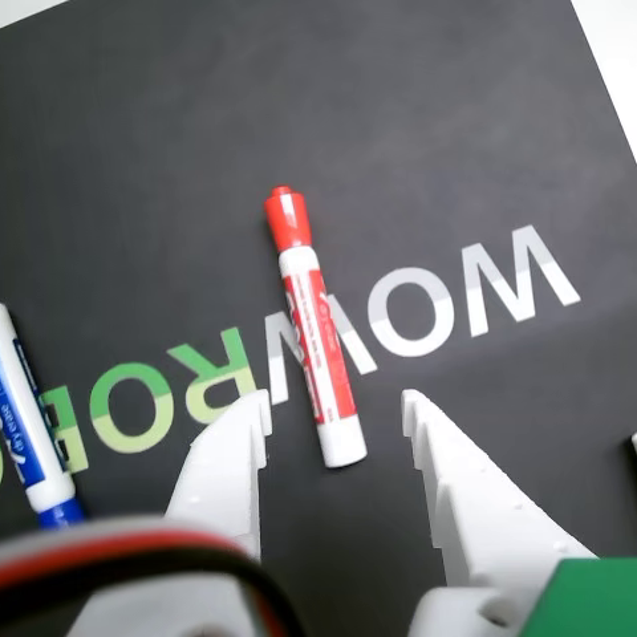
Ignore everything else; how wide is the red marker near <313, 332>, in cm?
1.9cm

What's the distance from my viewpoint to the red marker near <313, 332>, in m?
0.163m

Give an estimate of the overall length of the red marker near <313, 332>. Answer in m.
0.146m

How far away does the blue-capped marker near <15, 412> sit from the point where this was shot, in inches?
6.4in

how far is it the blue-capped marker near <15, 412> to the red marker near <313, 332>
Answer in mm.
157mm

